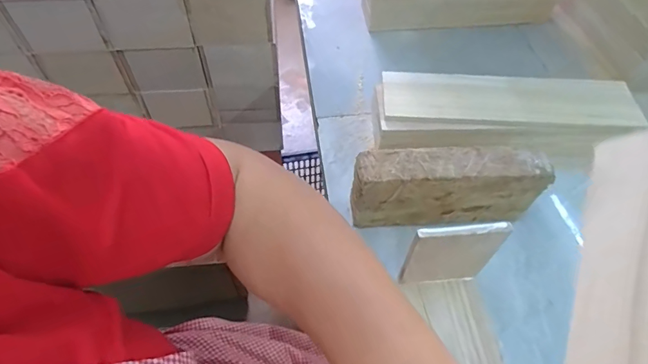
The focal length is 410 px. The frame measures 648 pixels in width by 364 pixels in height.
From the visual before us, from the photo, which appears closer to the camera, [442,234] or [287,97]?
[442,234]

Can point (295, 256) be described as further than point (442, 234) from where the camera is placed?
No

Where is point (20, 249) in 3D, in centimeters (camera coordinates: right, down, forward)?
(-12.6, 2.8, 16.9)

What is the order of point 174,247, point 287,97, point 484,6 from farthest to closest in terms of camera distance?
point 287,97 → point 484,6 → point 174,247

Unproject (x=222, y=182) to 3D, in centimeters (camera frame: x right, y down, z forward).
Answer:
(-6.3, 0.1, 25.2)

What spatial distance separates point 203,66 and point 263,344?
1.530 feet

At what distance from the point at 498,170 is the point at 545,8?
47.2 cm

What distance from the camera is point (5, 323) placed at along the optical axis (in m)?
0.165

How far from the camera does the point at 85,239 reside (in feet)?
0.624

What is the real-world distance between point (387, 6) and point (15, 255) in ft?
2.189

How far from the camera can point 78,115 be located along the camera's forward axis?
0.647ft

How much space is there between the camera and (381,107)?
1.789 feet

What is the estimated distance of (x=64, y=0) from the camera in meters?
0.571

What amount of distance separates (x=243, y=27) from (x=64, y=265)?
532mm

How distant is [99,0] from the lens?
1.898 feet

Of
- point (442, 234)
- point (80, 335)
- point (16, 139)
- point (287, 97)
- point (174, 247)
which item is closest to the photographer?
point (16, 139)

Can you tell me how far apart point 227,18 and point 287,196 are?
0.467 metres

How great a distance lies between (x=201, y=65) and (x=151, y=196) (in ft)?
1.760

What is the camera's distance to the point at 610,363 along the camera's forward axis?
20.3cm

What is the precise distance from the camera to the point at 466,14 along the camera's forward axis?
0.712 metres

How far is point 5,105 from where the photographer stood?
172 mm

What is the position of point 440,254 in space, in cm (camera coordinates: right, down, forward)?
(11.5, 7.2, 40.1)

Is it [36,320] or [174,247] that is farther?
[174,247]
